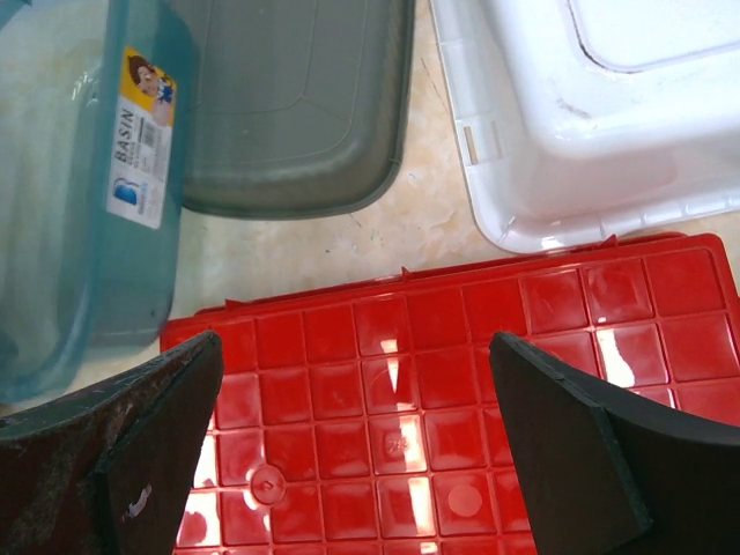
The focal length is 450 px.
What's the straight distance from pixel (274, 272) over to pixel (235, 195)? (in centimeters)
Approximately 7.8 centimeters
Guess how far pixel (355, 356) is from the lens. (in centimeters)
Approximately 31.8 centimeters
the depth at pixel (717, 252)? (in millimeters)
Approximately 278 millimeters
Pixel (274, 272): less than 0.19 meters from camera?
Nope
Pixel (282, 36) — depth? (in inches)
Approximately 15.6 inches
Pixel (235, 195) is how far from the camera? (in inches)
Approximately 16.3 inches
